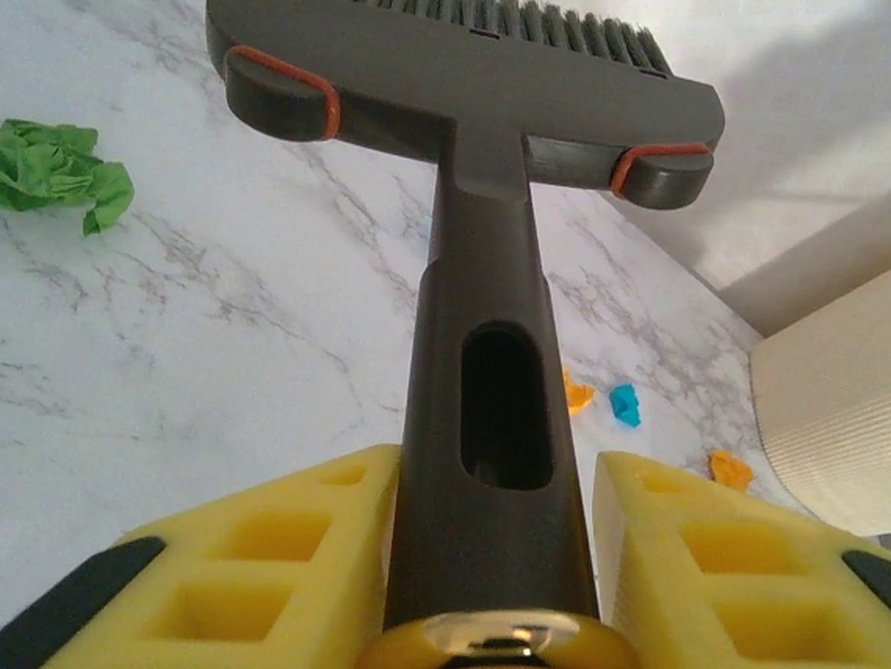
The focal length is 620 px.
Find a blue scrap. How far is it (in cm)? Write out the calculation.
Position in the image: (624, 401)
Opposite edges: (620, 386), (631, 427)
Span in pixels = sqrt((631 - 620)**2 + (427 - 386)**2) = 42 px
Physical span ~ 3.3 cm
Distance = focal length * physical span / span in pixels = 620 * 3.3 / 42 = 48.7 cm
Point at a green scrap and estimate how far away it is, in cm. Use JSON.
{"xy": [50, 166], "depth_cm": 25.0}
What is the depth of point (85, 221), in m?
0.27
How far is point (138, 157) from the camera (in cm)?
31.8
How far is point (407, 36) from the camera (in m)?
0.16
